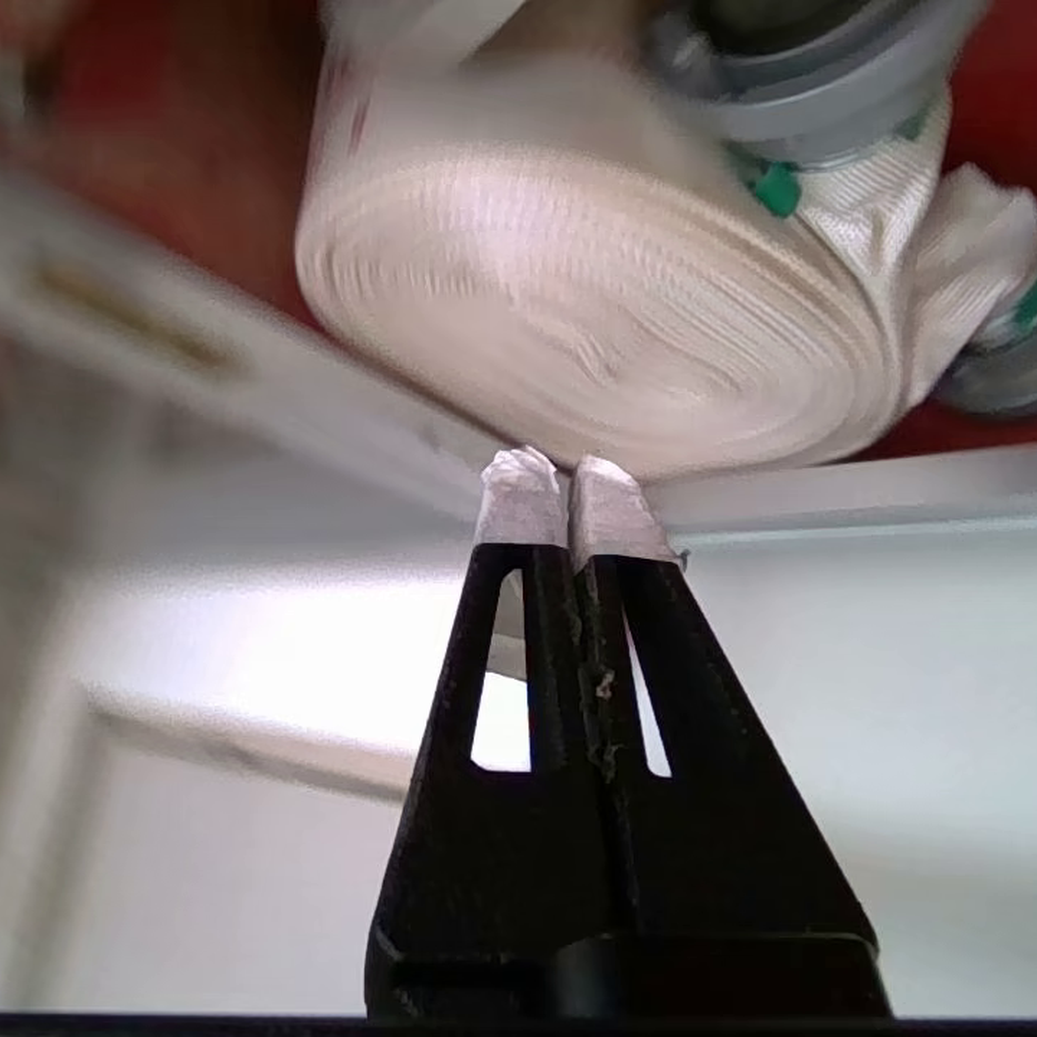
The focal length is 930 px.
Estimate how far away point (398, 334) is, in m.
0.391
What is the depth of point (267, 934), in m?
0.859
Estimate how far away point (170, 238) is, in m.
0.364
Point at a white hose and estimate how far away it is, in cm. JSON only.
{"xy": [546, 261], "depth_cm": 33.0}
